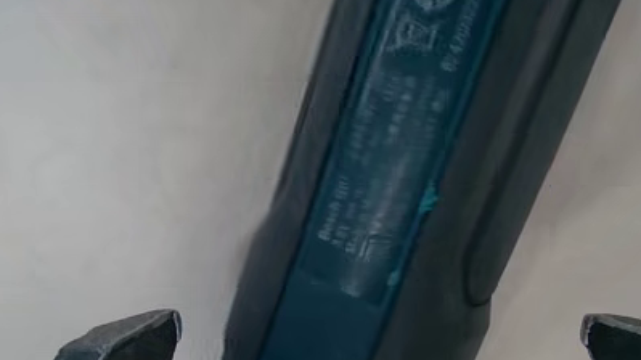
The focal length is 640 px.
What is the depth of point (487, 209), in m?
0.084
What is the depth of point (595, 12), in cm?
8.2
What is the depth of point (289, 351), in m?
0.088
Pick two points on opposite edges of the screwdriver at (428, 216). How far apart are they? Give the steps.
True size ≈ 3.5 cm
Edge pixels: (287, 158), (511, 251)
Size in the image = √((511 - 287)² + (251 - 158)²) = 243 px
